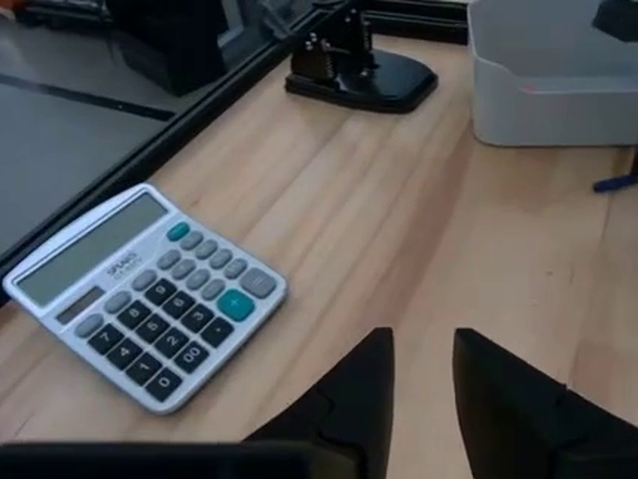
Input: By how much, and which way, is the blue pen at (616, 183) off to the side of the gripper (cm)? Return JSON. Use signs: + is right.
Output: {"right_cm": 17.9}
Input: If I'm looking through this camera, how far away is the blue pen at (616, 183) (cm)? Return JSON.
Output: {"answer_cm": 39.7}
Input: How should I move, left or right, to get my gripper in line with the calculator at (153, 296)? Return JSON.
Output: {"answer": "left"}
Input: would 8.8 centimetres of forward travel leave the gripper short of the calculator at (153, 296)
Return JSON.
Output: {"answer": true}
